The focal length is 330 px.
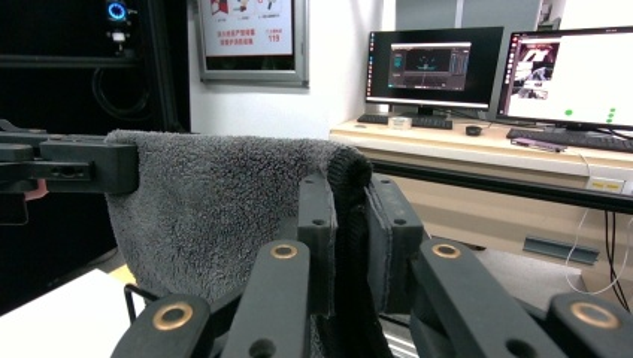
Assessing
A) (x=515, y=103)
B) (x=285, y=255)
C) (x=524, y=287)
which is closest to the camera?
(x=285, y=255)

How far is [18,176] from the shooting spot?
0.143m

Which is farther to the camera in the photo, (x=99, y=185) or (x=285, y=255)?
(x=99, y=185)

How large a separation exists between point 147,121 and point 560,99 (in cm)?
183.3

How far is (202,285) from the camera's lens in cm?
15.4

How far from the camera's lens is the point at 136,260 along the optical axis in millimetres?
175

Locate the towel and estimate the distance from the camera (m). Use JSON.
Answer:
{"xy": [217, 202], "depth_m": 0.139}

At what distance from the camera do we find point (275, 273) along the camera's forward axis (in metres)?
0.061

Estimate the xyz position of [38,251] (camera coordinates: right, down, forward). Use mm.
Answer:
(-1177, 308, 1364)

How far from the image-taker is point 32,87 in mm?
1179

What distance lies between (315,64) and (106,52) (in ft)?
2.907

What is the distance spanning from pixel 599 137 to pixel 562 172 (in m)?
0.336

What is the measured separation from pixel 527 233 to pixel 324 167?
137.3cm

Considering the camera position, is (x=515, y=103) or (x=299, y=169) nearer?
(x=299, y=169)

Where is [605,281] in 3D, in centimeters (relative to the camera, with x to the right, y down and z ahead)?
(100.8, 35.7, 112.3)

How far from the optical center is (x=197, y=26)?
159.4cm

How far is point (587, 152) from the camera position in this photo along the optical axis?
3.562 feet

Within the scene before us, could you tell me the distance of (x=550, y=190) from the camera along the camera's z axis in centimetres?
83.9
